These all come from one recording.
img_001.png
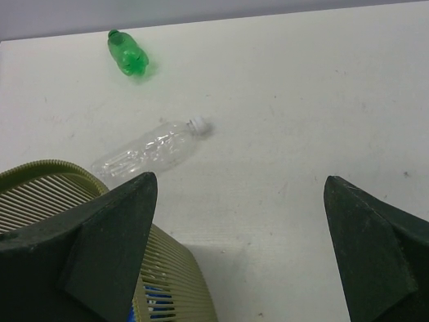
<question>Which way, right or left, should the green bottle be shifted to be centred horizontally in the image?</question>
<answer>right</answer>
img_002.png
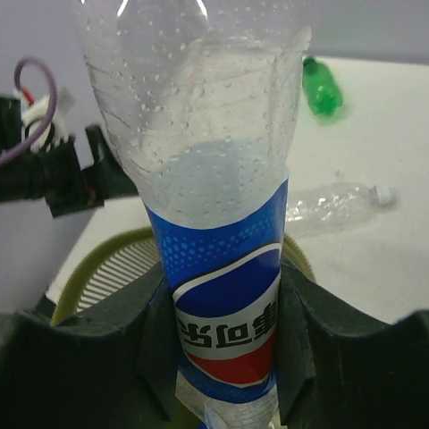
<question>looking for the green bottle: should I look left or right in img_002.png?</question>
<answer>right</answer>
